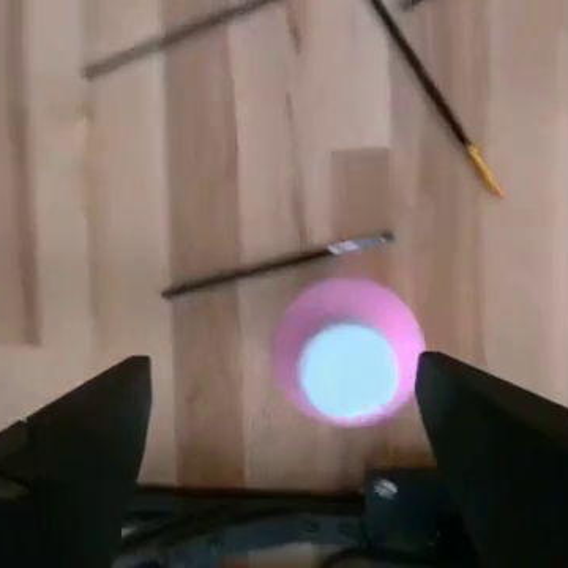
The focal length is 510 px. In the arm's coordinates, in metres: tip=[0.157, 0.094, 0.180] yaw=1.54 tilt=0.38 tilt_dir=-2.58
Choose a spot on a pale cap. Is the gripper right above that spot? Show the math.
Pale cap: pixel (349, 366)
Where the gripper would land: (310, 346)
Gap right in the picture ≈ 0.010 m
Gap up in the picture ≈ -0.006 m
Picture right, in the arm's axes = (cos(yaw), sin(yaw)) = (cos(1.54), sin(1.54)) = (0.031, 1.000)
Picture up, in the arm's axes = (-sin(yaw), cos(yaw)) = (-1.000, 0.031)
Move = gap right * picture right + gap up * picture up = 0.010 * (0.031, 1.000) + (-0.006) * (-1.000, 0.031) = (0.006, 0.010) m
Goal = tip + move = (0.157, 0.094) + (0.006, 0.010) = (0.163, 0.104) m
Length of the move = sqrt(0.006^2 + 0.010^2) = 0.012 m
Lined up (within 0.02 m)? 0.012 < 0.02, so yes
